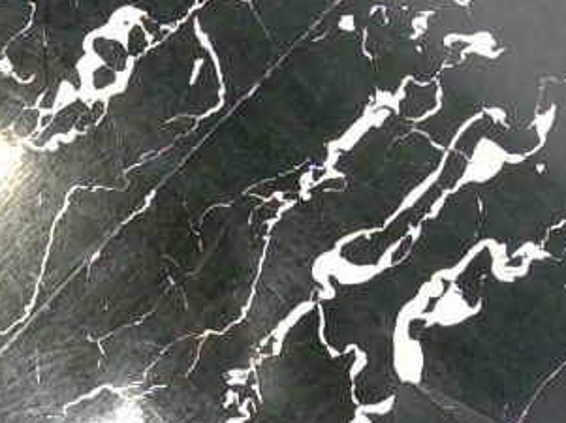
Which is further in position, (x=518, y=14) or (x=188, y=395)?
(x=518, y=14)

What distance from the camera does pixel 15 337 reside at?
0.936 feet

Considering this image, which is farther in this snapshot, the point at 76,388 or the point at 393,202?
the point at 393,202

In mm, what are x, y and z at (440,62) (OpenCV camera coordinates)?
(64, -60, 321)

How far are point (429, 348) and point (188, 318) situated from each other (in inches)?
3.90

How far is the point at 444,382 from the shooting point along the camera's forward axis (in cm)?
30.4

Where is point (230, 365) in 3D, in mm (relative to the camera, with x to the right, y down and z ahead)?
(-21, 63, 294)

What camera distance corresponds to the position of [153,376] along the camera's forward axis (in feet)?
0.951

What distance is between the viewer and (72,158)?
29.7 centimetres

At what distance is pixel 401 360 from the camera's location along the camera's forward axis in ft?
0.995

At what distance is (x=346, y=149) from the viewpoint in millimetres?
312

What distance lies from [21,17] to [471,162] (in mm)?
193

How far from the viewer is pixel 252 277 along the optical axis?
300mm

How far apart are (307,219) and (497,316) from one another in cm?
8.8

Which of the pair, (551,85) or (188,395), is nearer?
(188,395)

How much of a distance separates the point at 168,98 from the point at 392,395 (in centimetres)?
15.2

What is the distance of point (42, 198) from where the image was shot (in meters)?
0.294

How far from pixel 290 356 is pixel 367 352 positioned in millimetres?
32

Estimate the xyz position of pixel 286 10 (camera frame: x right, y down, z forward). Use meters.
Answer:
(0.001, -0.081, 0.316)

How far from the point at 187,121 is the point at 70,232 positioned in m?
0.066

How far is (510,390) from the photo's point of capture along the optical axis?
30.7 centimetres
